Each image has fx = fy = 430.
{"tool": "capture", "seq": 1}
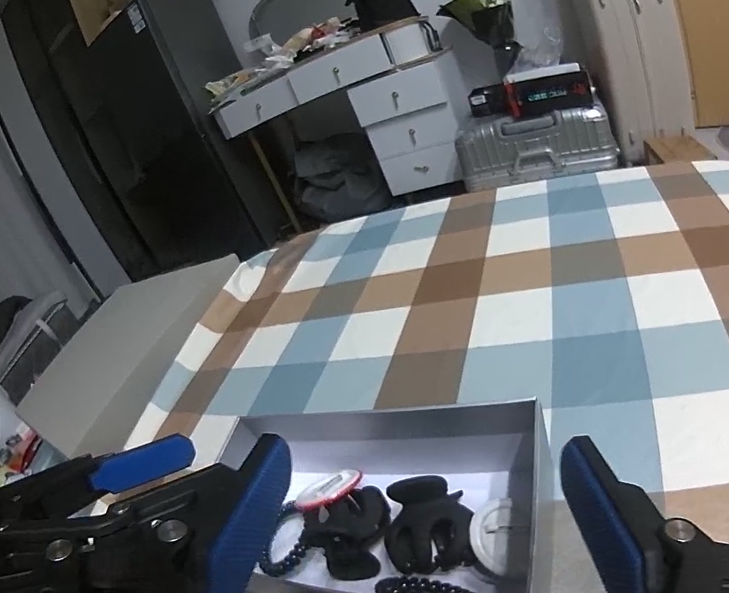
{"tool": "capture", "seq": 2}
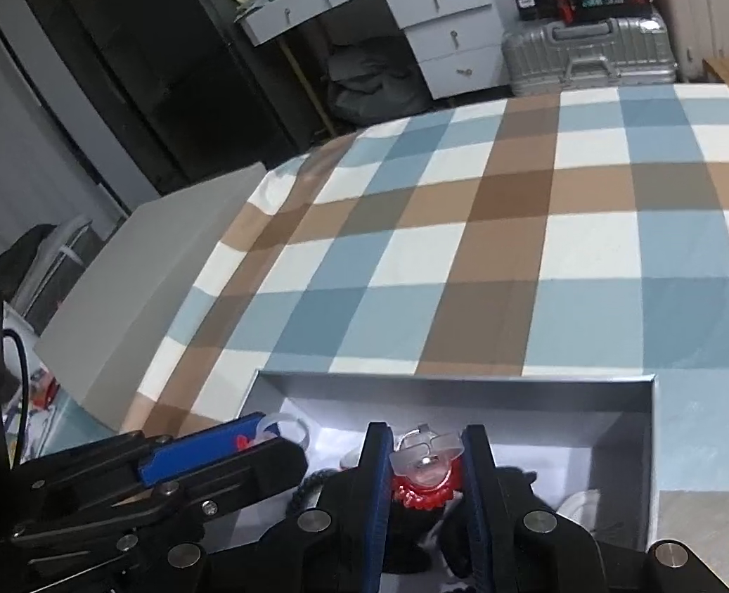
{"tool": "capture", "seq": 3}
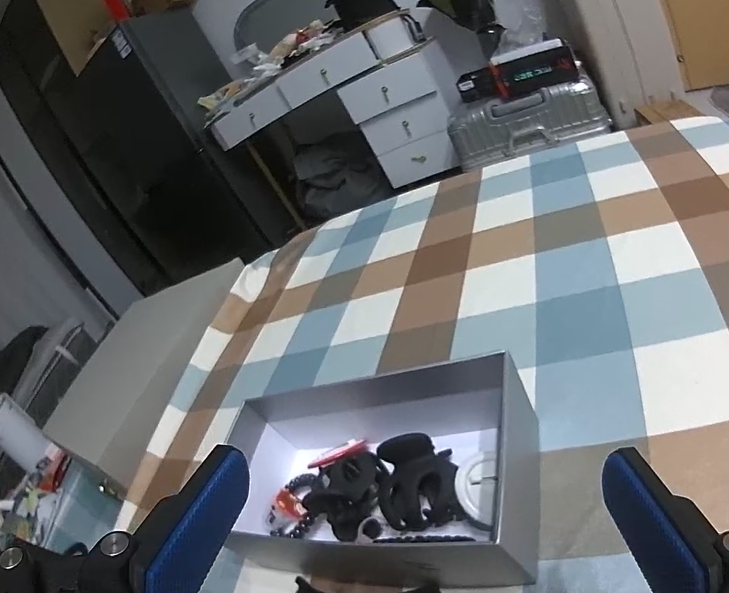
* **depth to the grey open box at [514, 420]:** 7.0in
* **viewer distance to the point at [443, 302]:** 14.3in
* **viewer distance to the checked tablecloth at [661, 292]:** 9.5in
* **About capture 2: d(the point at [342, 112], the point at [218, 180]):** 52.9in
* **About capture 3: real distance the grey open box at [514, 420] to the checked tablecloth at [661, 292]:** 6.2in
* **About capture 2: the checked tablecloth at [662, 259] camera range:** 8.4in
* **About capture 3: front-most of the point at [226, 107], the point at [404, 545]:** The point at [404, 545]
